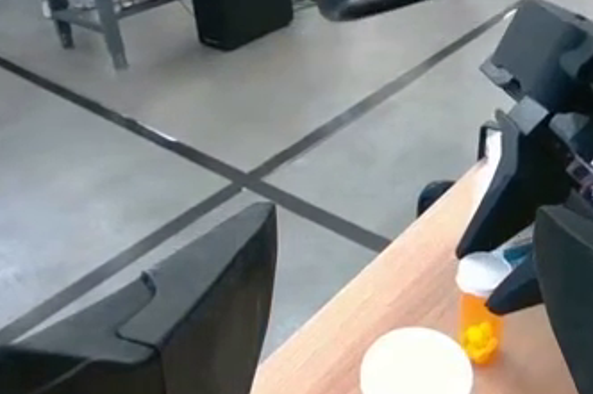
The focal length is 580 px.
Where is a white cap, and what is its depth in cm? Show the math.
Position in the image: (415, 366)
Edge pixels: (361, 380), (472, 380)
Span in pixels = 472 − 361 = 111 px
Physical span ≈ 4.4 cm
Depth = focal length × physical span / span in pixels = 580 × 4.4 / 111 = 23.0 cm
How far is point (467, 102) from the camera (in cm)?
271.1
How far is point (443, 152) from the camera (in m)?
2.34
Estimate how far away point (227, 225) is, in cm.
9.5
